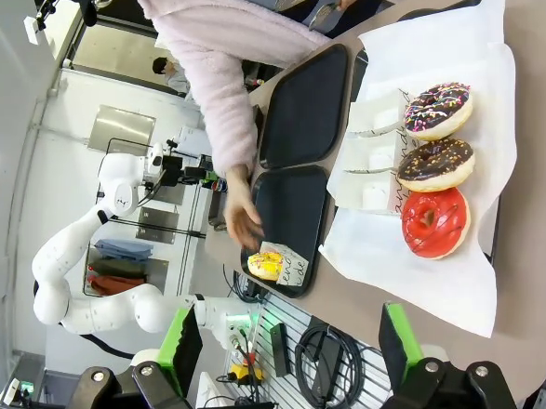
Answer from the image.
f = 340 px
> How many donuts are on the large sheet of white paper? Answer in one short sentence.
There are three donuts on the white paper.
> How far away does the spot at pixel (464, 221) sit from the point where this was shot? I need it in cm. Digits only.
30.4
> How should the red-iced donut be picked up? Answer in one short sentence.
Grip it gently by its sides so the icing isn't smeared and the dough isn't crushed.
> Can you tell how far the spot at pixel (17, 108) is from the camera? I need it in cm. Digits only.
259.3
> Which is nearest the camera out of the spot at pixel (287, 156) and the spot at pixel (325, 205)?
spot at pixel (325, 205)
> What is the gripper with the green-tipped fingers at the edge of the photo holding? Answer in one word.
Nothing
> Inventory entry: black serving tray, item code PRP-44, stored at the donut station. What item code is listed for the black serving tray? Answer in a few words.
Item code PRP-44
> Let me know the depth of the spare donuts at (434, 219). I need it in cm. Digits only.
32.7
